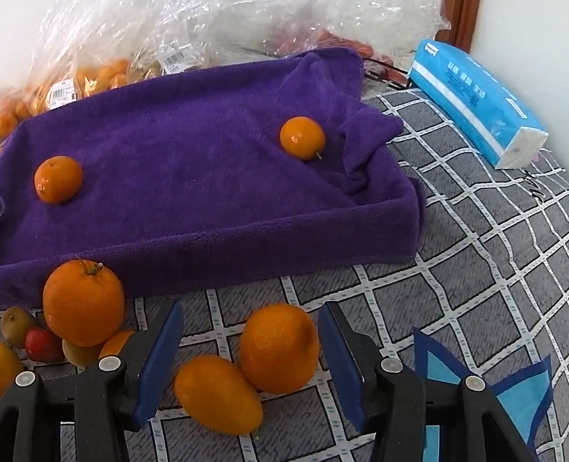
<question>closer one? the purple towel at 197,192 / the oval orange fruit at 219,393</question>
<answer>The nearer one is the oval orange fruit.</answer>
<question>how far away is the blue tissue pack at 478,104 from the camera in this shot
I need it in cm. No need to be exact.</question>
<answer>Looks like 22 centimeters.</answer>
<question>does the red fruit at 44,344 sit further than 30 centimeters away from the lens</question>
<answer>nope</answer>
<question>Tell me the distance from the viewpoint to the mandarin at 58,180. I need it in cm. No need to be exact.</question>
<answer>Around 17 centimeters.</answer>
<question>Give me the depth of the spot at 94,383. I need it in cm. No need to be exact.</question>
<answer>The depth is 6 centimeters.</answer>
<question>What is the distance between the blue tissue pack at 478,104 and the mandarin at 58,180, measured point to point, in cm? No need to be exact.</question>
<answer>Best guess: 36 centimeters.</answer>
